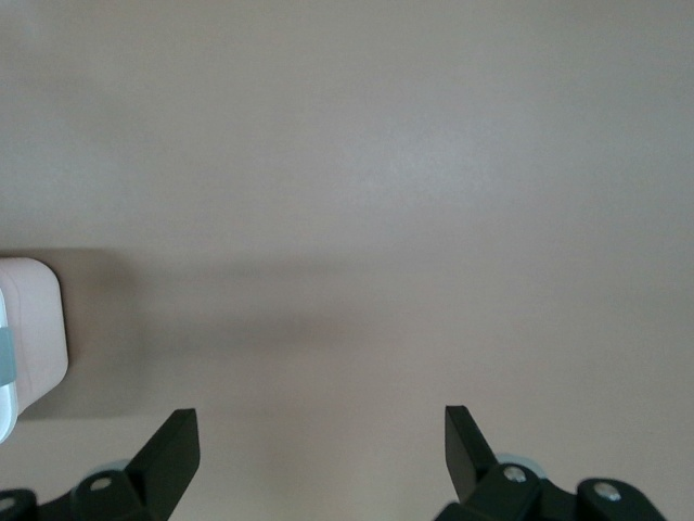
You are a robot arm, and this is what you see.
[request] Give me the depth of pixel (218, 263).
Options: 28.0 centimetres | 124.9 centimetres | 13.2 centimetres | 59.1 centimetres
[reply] 59.1 centimetres
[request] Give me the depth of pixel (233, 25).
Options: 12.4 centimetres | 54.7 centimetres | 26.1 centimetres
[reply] 54.7 centimetres
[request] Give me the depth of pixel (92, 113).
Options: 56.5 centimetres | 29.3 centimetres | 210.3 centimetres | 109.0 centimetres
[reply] 56.5 centimetres
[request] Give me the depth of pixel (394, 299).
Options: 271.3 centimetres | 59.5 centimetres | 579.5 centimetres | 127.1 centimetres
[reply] 59.5 centimetres
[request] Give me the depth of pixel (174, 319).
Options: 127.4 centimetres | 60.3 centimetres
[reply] 60.3 centimetres
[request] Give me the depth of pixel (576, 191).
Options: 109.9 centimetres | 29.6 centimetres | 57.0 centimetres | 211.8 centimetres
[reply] 57.0 centimetres
